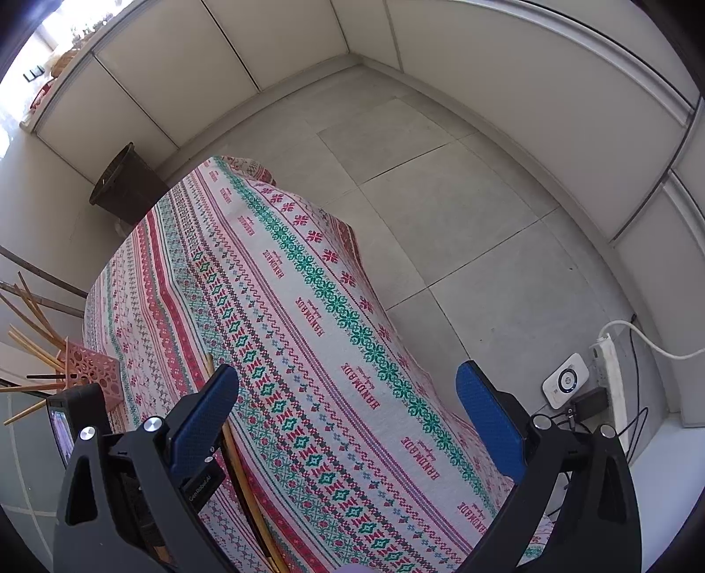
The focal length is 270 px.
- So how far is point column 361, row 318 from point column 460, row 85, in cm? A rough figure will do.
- approximately 63 cm
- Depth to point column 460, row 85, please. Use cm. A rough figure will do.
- approximately 47 cm
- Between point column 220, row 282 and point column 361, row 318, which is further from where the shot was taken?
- point column 220, row 282
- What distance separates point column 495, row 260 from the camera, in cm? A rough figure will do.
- approximately 46 cm
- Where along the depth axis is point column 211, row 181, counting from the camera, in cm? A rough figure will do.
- approximately 35 cm
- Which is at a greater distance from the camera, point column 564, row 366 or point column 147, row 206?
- point column 147, row 206
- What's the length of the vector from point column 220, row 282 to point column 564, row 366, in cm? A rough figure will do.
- approximately 54 cm
